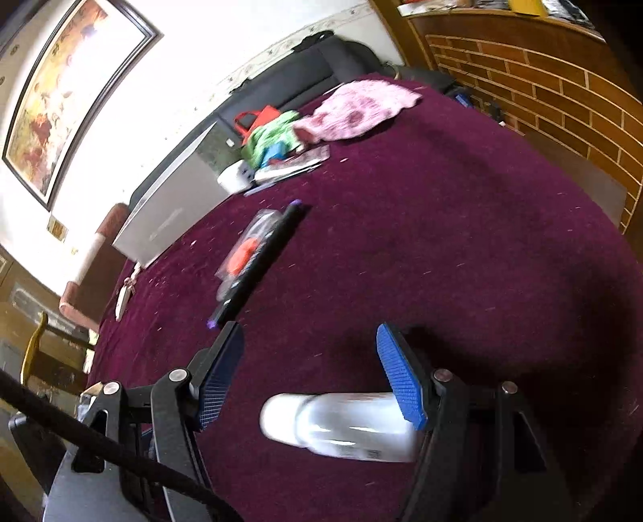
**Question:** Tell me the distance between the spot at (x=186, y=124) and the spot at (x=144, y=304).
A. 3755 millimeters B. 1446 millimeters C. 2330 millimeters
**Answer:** B

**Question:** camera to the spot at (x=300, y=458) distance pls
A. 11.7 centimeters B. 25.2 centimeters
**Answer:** A

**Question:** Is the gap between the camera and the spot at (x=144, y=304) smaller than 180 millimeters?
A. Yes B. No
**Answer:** B

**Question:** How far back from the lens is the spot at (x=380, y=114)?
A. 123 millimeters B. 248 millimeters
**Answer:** B

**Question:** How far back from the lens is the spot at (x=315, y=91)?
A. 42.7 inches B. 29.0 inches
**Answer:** A

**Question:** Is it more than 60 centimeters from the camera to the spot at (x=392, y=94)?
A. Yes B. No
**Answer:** B

